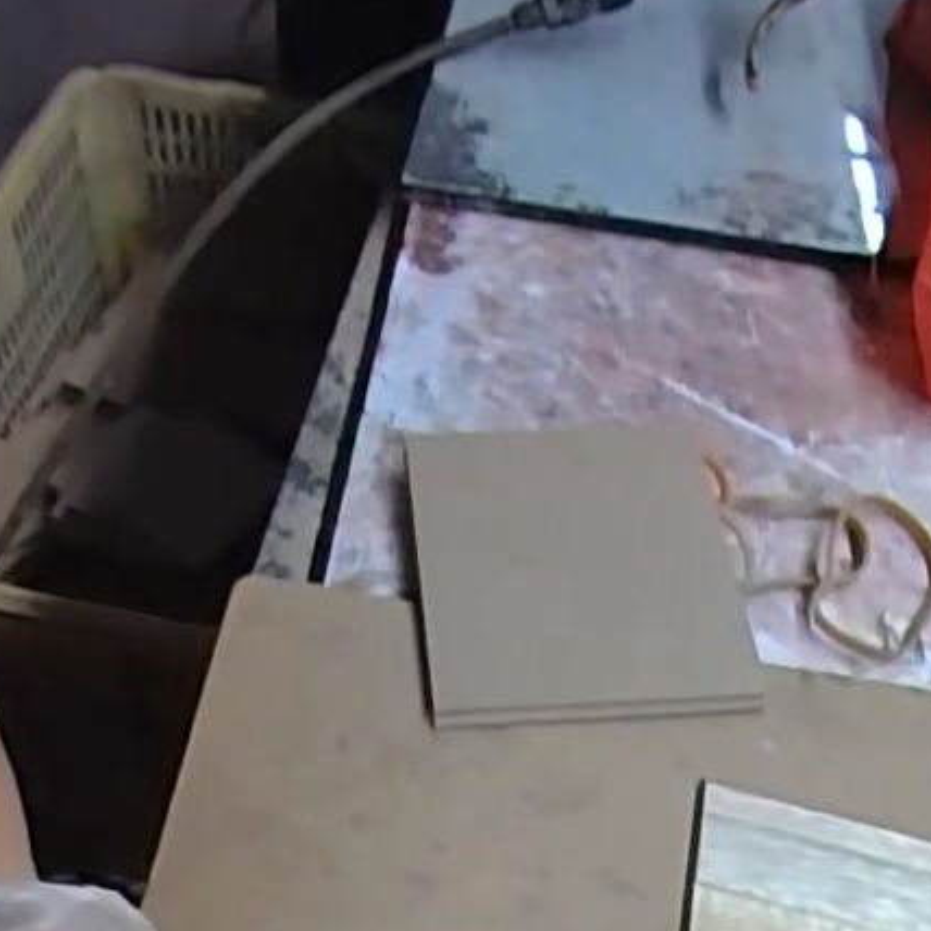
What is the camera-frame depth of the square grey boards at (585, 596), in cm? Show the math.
Edges: (416, 581), (739, 583)
Actual size parallel to the image plane ≈ 11.0 cm
Apparent size = √((739 − 416)² + (583 − 581)²) = 323 px
Focal length ≈ 1230 px
Depth = focal length × actual size / apparent size = 1230 × 11.0 / 323 = 41.9 cm
